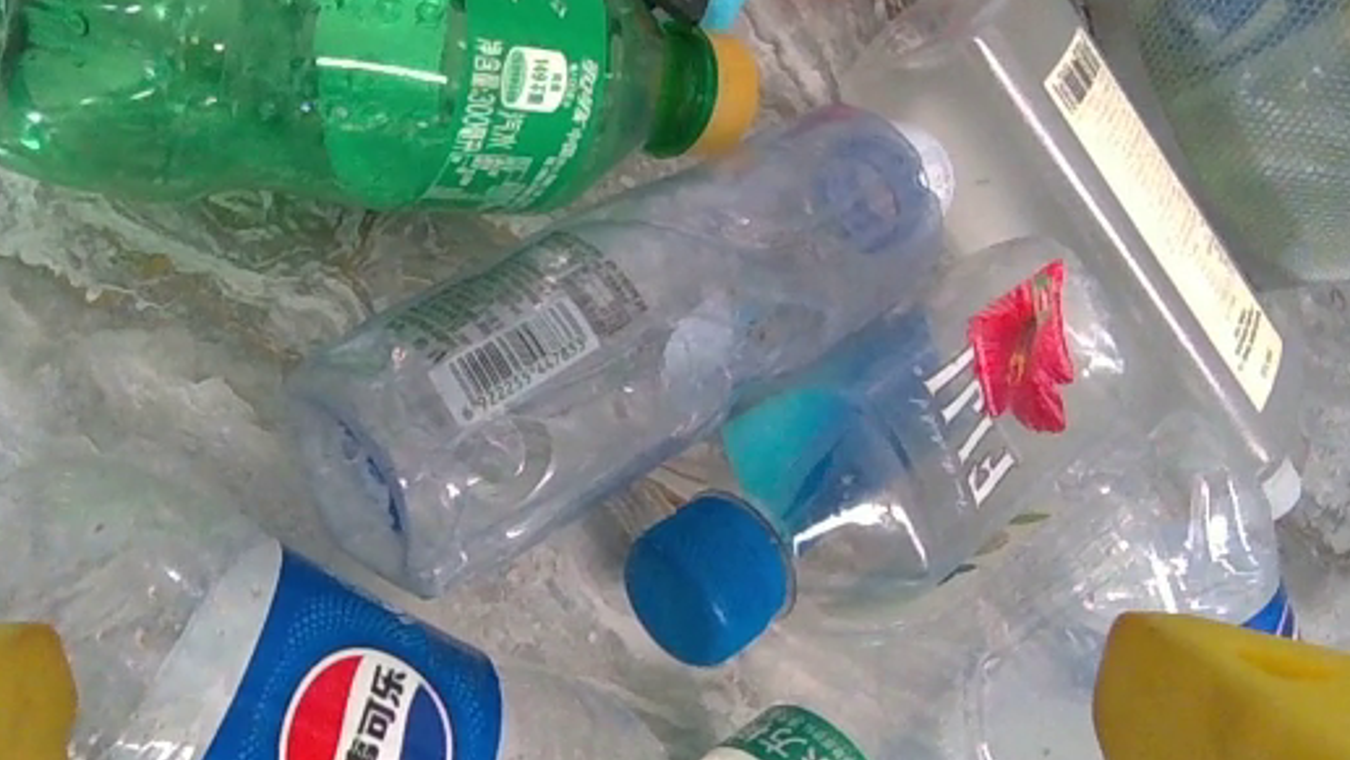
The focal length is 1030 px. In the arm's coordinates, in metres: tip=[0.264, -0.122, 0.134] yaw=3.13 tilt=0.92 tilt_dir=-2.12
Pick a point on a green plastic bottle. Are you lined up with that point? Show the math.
Green plastic bottle: at (223, 22)
Spot straight below the gripper: (319, 652)
Error right in the image ≈ -0.025 m
Error up in the image ≈ 0.090 m
Image right, in the arm's axes = (cos(yaw), sin(yaw)) = (cos(3.13), sin(3.13)) = (-1.000, 0.012)
Image up, in the arm's axes = (-sin(yaw), cos(yaw)) = (-0.012, -1.000)
Move = error right × image right + error up × image up = -0.025 × (-1.000, 0.012) + 0.090 × (-0.012, -1.000) = (0.024, -0.090) m
New position = tip + move = (0.264, -0.122) + (0.024, -0.090) = (0.288, -0.212) m
Distance to move = √(0.024² + (-0.090)²) = 0.093 m
Lined up (within 0.02 m)? 0.093 ≥ 0.02, so no
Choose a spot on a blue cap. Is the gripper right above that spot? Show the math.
Blue cap: at (711, 570)
Spot straight below the gripper: (319, 652)
Error right in the image ≈ 0.084 m
Error up in the image ≈ 0.014 m
Image right, in the arm's axes = (cos(yaw), sin(yaw)) = (cos(3.13), sin(3.13)) = (-1.000, 0.012)
Image up, in the arm's axes = (-sin(yaw), cos(yaw)) = (-0.012, -1.000)
Move = error right × image right + error up × image up = 0.084 × (-1.000, 0.012) + 0.014 × (-0.012, -1.000) = (-0.084, -0.013) m
New position = tip + move = (0.264, -0.122) + (-0.084, -0.013) = (0.180, -0.135) m
Distance to move = √((-0.084)² + (-0.013)²) = 0.085 m
Lined up (within 0.02 m)? 0.085 ≥ 0.02, so no
